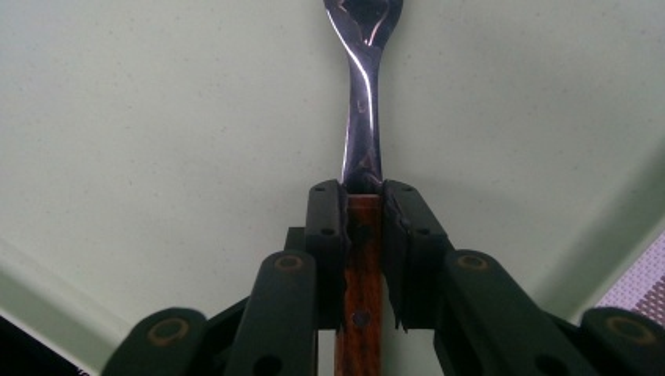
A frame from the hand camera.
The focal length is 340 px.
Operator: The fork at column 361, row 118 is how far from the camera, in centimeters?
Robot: 9 centimeters
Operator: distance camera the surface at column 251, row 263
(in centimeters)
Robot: 13 centimeters
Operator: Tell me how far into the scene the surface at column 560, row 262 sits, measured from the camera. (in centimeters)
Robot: 11 centimeters
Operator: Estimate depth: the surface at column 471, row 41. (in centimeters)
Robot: 11 centimeters
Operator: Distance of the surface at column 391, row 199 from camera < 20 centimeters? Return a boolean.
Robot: true
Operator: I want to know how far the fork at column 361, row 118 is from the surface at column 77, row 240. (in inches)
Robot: 5 inches
